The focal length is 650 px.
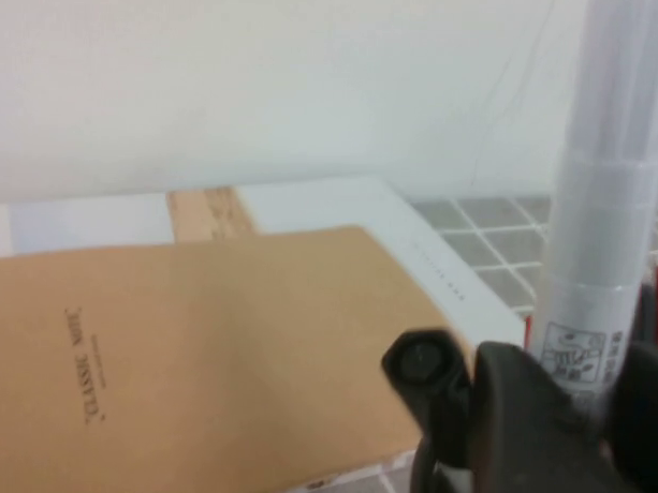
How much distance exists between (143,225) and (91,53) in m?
0.095

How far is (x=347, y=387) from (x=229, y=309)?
6.9cm

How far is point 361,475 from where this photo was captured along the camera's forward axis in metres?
0.257

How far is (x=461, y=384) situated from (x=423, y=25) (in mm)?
312

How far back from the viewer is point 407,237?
1.295ft

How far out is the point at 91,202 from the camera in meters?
0.387

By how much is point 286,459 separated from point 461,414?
0.135 metres

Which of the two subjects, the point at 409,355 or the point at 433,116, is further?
the point at 433,116

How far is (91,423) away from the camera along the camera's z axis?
0.243 metres

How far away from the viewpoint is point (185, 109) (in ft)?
1.238

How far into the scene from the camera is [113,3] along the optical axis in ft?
1.085

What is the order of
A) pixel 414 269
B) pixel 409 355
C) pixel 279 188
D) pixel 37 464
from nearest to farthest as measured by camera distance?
pixel 409 355, pixel 37 464, pixel 414 269, pixel 279 188

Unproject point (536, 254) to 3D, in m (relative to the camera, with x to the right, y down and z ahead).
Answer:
(0.139, 0.005, 0.441)

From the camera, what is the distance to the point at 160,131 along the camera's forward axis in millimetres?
380

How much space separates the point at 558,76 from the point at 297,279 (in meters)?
0.246

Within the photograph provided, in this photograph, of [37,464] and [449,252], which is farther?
[449,252]

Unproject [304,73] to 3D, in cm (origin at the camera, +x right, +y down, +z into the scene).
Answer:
(-1.5, -10.3, 38.7)

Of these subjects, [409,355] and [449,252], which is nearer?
[409,355]

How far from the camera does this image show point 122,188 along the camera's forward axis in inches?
15.51

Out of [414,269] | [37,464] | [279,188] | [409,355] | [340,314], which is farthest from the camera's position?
[279,188]

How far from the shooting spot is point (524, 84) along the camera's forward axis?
1.451ft

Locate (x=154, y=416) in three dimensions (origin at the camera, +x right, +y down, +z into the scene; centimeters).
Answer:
(-6.7, 6.6, 25.0)

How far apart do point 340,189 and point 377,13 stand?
11.1 cm
